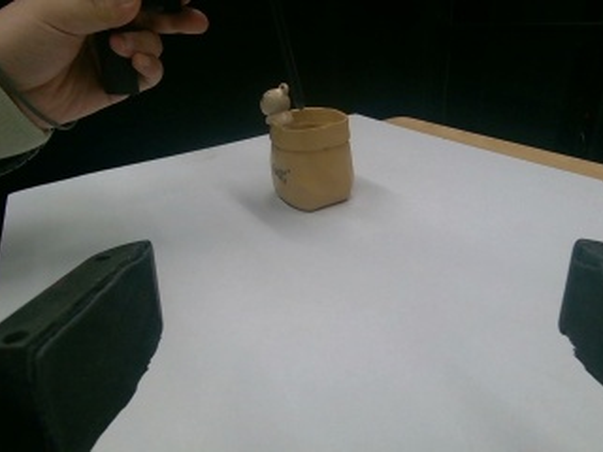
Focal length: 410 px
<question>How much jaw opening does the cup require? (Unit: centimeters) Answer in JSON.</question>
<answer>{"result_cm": 7.2}</answer>
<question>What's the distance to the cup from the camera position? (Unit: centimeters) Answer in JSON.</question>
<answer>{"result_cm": 35.2}</answer>
